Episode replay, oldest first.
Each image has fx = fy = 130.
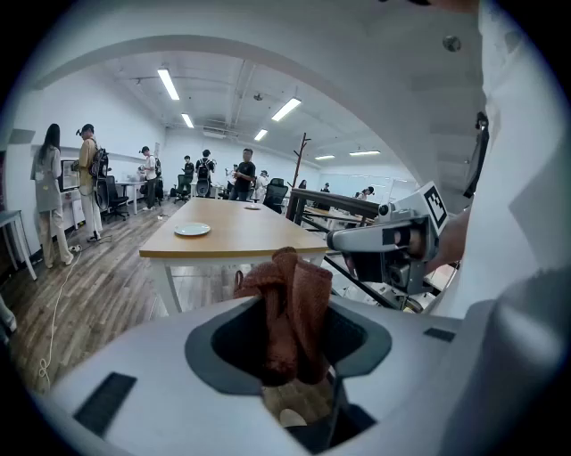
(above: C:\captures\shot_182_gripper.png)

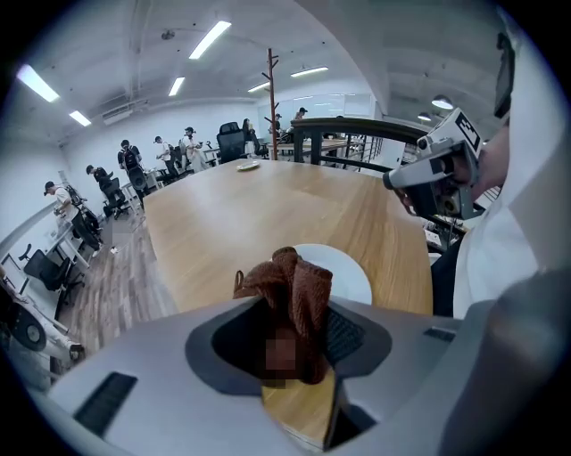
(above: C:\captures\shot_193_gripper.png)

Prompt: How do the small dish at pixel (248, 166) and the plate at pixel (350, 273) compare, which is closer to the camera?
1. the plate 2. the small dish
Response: 1.

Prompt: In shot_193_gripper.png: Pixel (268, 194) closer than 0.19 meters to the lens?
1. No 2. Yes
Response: 1.

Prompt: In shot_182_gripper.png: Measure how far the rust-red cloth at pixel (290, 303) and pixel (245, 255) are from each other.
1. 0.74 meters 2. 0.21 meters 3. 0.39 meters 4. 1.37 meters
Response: 3.

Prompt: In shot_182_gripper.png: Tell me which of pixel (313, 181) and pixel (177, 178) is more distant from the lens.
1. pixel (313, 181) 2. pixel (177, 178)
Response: 1.

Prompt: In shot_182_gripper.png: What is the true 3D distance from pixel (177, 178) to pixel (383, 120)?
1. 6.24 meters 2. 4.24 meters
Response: 1.

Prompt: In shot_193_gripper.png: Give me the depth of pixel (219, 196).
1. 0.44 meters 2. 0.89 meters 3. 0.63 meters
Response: 1.

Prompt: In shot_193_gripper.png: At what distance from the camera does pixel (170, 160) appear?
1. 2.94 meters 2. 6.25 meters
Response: 1.

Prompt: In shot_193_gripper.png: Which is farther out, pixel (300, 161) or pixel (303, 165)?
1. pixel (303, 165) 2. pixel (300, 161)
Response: 2.

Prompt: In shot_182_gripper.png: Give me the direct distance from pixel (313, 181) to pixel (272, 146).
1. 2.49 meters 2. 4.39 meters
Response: 1.

